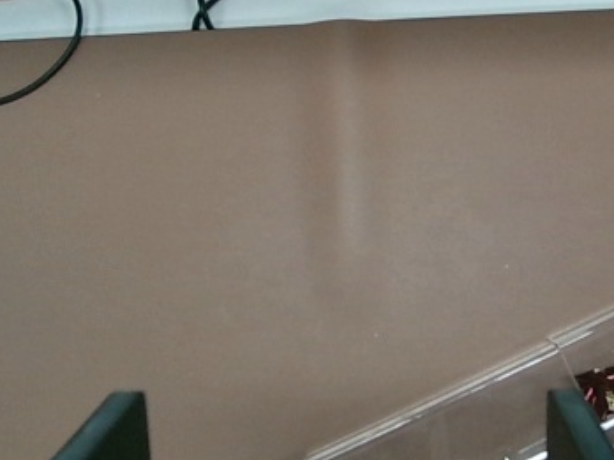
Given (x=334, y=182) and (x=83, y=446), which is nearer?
(x=83, y=446)

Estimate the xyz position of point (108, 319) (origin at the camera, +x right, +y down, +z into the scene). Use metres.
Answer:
(-0.161, 0.072, 0.617)

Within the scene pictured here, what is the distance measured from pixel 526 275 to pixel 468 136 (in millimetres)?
133

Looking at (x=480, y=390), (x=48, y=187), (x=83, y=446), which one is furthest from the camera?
(x=48, y=187)

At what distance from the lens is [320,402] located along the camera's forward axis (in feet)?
1.909

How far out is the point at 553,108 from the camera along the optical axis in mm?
607

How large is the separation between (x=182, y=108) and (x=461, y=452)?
14.98 inches

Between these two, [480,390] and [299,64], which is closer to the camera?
[480,390]

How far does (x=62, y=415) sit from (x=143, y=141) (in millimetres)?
233

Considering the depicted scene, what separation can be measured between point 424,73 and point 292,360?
28.1cm

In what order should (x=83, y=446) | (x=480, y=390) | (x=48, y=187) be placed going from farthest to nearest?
(x=48, y=187) > (x=480, y=390) > (x=83, y=446)

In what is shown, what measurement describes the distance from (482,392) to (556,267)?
0.120 metres

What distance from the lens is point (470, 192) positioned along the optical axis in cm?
59.7

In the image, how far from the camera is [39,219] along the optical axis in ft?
2.111

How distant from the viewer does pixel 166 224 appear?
62.4 centimetres

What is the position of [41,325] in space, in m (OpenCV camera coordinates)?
(-0.216, 0.076, 0.625)

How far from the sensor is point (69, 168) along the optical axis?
65.1 cm

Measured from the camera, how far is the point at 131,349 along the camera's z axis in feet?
2.001

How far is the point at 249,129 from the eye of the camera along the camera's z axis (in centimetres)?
63.6

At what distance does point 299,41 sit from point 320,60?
0.030 meters

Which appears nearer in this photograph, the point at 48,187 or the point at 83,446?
the point at 83,446

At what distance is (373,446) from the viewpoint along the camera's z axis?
569mm

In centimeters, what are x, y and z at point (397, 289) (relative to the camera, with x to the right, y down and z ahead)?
(7.6, 5.0, 58.7)
